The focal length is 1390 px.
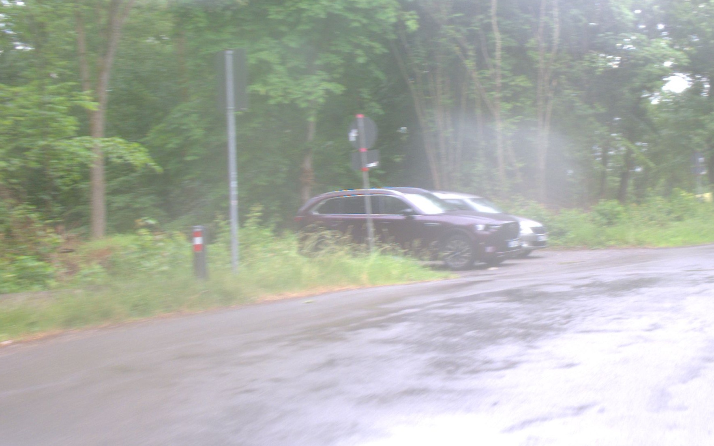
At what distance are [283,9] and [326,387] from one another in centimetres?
3308

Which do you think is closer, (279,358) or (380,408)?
(380,408)

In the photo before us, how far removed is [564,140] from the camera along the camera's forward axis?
5325 cm

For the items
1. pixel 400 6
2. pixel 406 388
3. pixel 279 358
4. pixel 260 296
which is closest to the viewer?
pixel 406 388

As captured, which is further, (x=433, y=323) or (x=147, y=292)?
(x=147, y=292)

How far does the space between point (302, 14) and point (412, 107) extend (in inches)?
659

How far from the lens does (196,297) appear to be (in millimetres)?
17077

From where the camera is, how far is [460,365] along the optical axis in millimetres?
11382

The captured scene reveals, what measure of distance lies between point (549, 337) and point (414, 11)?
30720 millimetres

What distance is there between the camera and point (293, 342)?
12.8m

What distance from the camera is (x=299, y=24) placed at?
1666 inches

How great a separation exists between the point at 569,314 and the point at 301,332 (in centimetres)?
336

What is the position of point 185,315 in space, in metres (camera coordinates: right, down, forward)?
(-2.02, 1.08, 16.38)

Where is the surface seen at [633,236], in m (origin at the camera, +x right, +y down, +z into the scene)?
(7.31, 0.36, 36.77)

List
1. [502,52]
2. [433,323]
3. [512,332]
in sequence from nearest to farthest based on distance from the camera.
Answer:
[512,332] < [433,323] < [502,52]

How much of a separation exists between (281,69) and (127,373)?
31.1 meters

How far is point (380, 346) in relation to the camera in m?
12.5

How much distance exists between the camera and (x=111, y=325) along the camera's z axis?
49.6 ft

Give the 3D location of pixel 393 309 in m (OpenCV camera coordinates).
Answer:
(0.43, 1.01, 16.26)

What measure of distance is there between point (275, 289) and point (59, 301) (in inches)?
171

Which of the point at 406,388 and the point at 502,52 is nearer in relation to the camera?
the point at 406,388

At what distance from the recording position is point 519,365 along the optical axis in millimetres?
11277

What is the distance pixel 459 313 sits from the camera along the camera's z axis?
15712 millimetres
